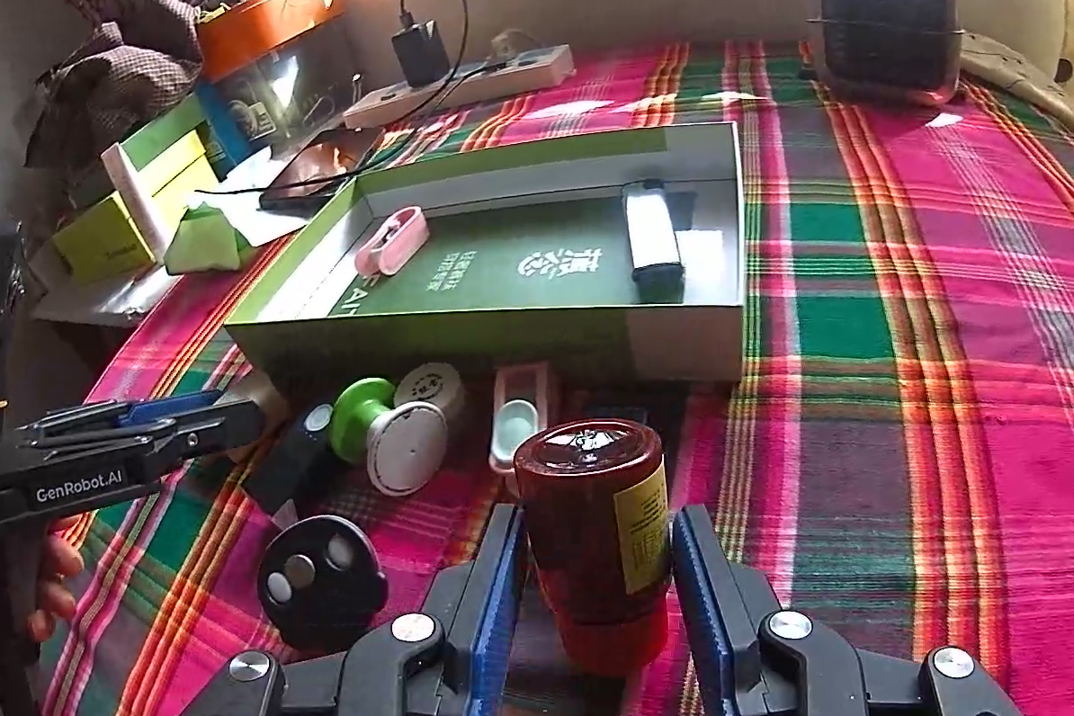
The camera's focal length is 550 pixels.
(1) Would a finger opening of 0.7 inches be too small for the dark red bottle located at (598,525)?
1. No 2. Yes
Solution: 2. Yes
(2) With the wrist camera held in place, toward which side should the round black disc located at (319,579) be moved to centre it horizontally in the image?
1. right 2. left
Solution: 1. right
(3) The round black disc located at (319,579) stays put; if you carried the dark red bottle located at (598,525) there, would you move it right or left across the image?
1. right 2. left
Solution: 2. left
